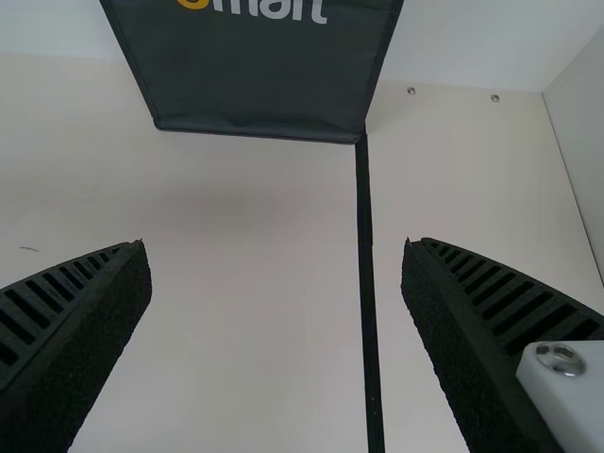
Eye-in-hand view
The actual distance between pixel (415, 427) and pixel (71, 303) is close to 16 in.
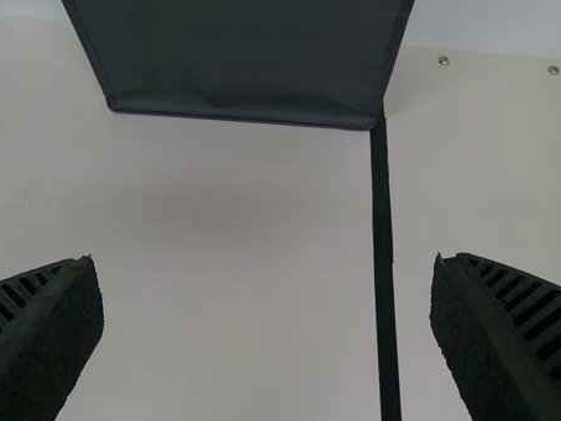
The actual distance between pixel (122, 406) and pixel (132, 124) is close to 11 in.
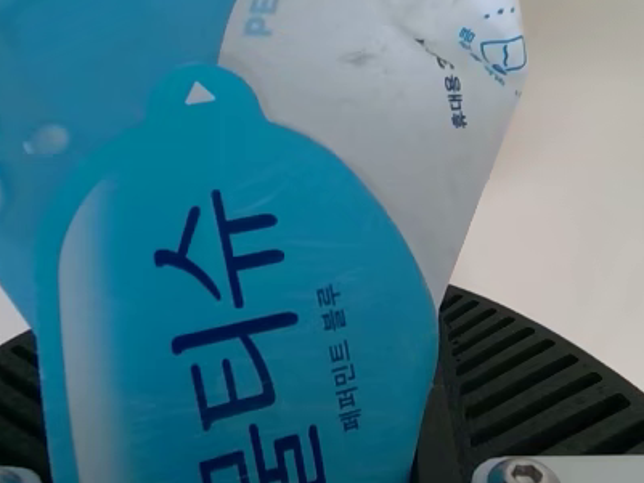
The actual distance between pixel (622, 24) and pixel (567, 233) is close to 2 in.
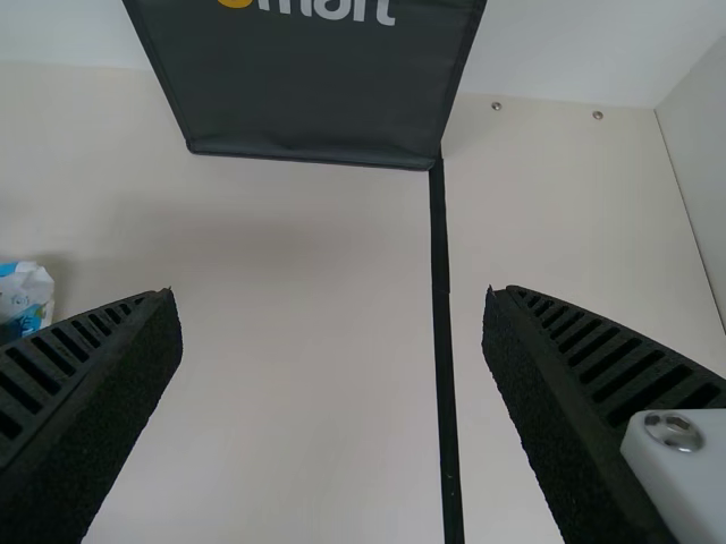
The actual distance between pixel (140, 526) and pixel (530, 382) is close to 16 in.
